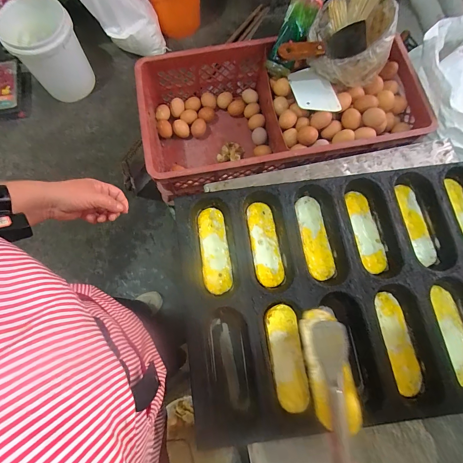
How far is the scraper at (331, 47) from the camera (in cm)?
60.5
